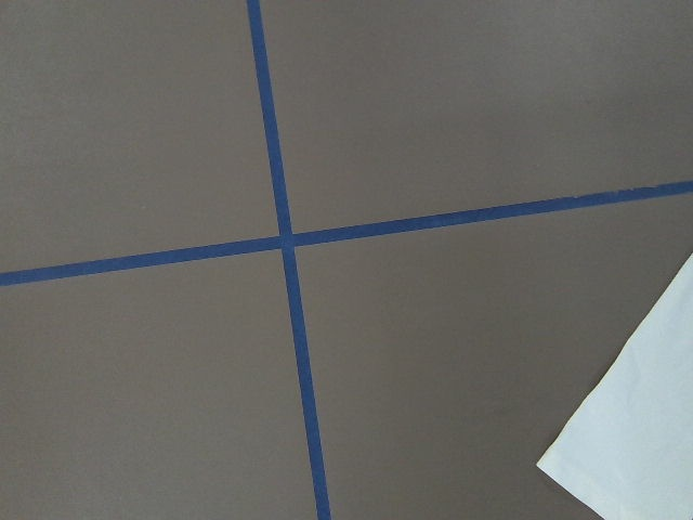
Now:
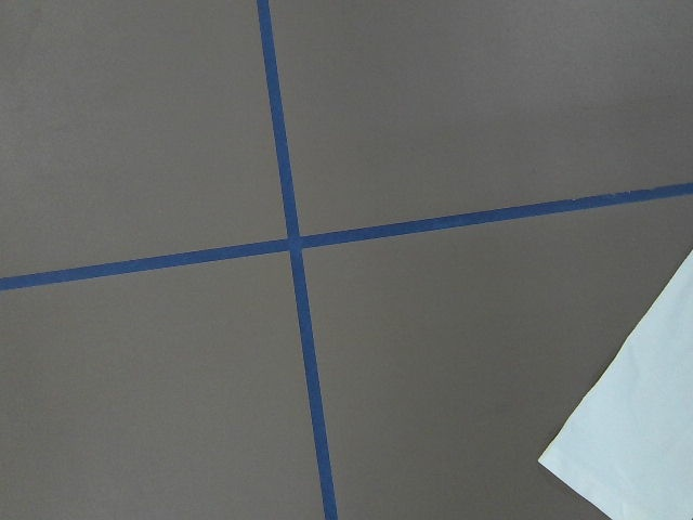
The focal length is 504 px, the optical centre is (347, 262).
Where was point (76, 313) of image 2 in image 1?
[56, 314]
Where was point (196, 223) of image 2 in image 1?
[183, 219]
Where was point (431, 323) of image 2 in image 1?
[428, 324]
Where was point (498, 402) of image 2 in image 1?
[497, 405]
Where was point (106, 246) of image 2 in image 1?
[87, 243]
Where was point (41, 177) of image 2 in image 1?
[16, 169]
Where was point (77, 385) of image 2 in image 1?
[58, 389]
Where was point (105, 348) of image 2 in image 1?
[87, 350]
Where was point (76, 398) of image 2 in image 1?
[57, 403]
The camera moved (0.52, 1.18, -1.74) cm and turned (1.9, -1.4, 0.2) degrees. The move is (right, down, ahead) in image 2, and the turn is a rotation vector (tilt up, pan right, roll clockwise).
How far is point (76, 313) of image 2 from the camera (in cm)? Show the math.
Match in image 1: (56, 314)
Lens distortion: small
Corrected for the turn = (56, 314) rotated by (-1.9, 1.4, -0.2) degrees = (71, 331)
Shift in y = 331 - 313 = 18 px
Pixels from centre = 331 - 262 = 69 px
Depth = (focal length × move down - pixels from centre × move ahead) / shift = (504 × 1.18 - 69 × (-1.74)) / 18 = (594.72 - (-120.06)) / 18 = 714.78 / 18 = 39.7 cm
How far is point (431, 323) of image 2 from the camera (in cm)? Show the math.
Match in image 1: (428, 324)
Lens distortion: small
Corrected for the turn = (428, 324) rotated by (-1.9, 1.4, -0.2) degrees = (441, 341)
Shift in y = 341 - 323 = 18 px
Pixels from centre = 341 - 262 = 79 px
Depth = (focal length × move down - pixels from centre × move ahead) / shift = (504 × 1.18 - 79 × (-1.74)) / 18 = (594.72 - (-137.46)) / 18 = 732.18 / 18 = 40.7 cm
